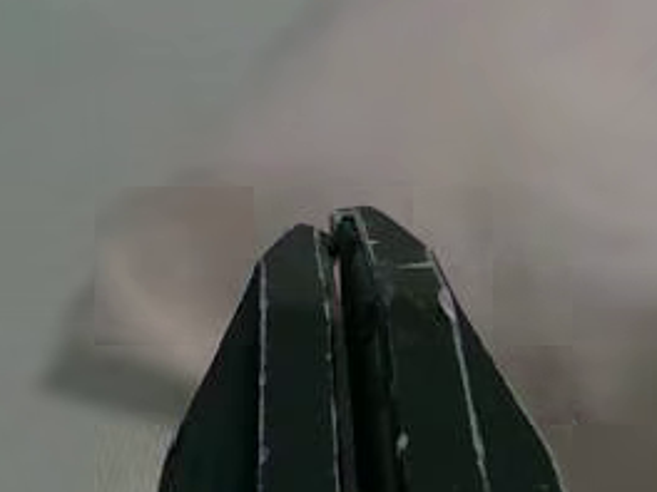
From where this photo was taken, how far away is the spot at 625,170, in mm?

310 millimetres, roughly.

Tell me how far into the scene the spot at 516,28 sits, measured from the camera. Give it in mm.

341 millimetres.

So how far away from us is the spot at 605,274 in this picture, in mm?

The camera is 306 millimetres from the spot at 605,274.

